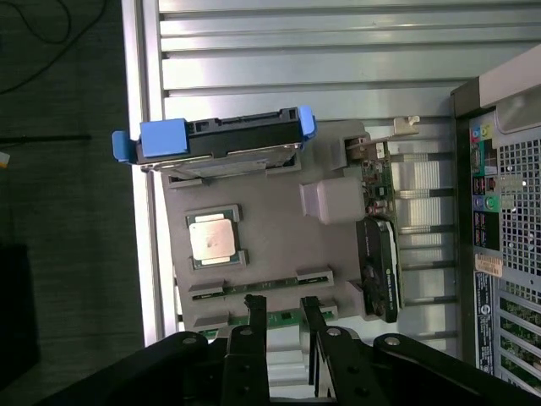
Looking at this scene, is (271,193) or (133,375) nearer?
(133,375)

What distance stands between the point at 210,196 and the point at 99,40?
1152 millimetres

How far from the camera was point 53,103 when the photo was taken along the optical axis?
46.26 inches

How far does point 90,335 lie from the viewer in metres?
1.20

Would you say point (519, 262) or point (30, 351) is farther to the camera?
point (30, 351)

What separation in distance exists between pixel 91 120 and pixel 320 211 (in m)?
1.21

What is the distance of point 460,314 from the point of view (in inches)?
13.96

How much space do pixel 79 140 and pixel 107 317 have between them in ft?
2.11

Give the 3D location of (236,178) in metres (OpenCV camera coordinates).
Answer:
(-0.035, -0.030, 0.345)

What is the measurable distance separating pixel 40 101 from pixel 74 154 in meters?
0.22

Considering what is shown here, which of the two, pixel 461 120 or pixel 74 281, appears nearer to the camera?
pixel 461 120

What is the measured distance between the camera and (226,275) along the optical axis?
1.140 feet

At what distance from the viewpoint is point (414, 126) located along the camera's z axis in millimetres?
361

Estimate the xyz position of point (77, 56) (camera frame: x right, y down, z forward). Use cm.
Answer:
(-68.6, -53.7, 117.3)

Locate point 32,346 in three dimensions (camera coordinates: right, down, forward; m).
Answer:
(-0.865, 0.508, 1.200)

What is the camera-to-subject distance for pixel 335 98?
357mm

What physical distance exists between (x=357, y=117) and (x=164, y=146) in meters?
0.24

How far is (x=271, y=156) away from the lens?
0.784 ft

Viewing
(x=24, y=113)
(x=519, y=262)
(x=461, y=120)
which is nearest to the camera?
(x=519, y=262)

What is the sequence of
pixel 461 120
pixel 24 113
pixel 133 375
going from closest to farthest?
1. pixel 133 375
2. pixel 461 120
3. pixel 24 113

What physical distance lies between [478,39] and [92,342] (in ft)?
4.55

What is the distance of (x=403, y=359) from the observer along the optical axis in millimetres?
94

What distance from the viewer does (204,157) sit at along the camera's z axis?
0.20m
